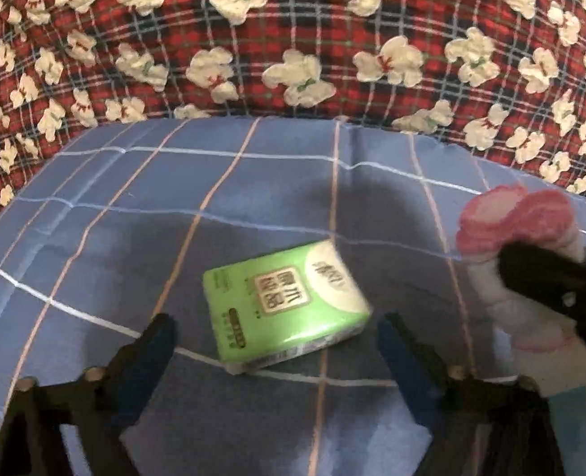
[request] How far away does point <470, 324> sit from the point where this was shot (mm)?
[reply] 138 mm
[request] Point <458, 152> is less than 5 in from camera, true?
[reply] no
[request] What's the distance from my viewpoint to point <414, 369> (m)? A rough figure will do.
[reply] 0.08 m
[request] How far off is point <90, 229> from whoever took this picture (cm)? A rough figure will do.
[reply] 17 cm
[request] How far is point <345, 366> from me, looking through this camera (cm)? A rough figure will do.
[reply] 12 cm
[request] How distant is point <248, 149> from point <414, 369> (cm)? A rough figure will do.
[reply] 23 cm
